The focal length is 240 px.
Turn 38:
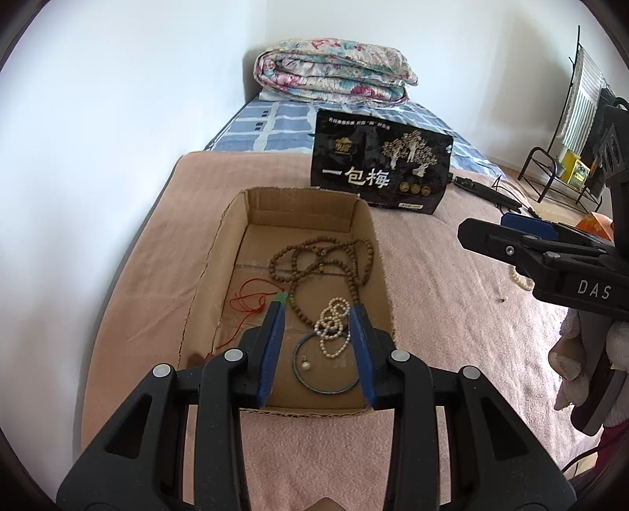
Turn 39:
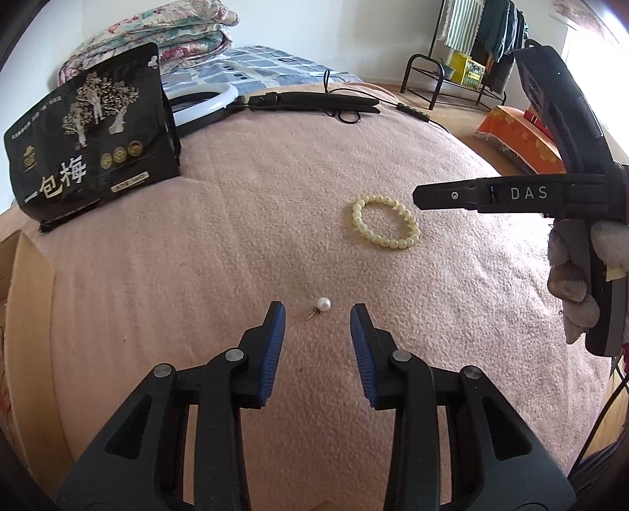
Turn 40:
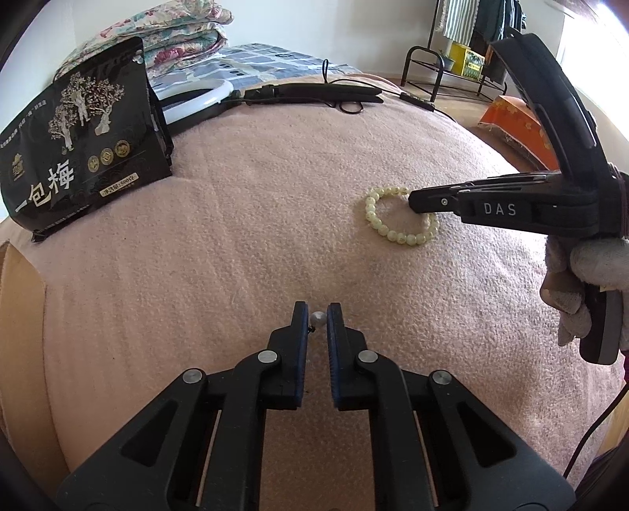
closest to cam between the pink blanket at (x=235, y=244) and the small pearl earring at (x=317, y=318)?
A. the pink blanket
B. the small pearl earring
B.

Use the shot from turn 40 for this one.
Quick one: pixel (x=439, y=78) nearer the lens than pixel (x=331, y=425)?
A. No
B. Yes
A.

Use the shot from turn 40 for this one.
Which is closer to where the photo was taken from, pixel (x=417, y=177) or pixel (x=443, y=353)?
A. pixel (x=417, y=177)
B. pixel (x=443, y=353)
B.

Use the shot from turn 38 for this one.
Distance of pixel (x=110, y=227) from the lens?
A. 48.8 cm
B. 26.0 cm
B.

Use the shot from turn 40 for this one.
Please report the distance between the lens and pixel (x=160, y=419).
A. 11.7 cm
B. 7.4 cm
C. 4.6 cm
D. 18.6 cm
C.

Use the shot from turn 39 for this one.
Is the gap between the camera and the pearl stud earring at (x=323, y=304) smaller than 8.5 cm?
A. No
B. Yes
A.

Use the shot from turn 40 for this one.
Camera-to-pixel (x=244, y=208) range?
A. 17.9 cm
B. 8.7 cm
A.

